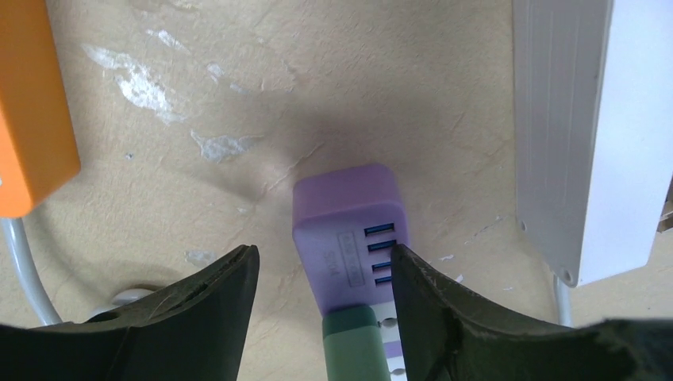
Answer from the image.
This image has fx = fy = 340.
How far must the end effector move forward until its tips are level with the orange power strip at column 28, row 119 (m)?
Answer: 0.016 m
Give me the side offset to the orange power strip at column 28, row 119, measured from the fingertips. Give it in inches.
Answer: 3.9 in to the left
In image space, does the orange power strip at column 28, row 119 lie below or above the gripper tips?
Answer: above
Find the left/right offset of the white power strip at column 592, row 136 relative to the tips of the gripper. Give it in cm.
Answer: 8.7 cm to the right
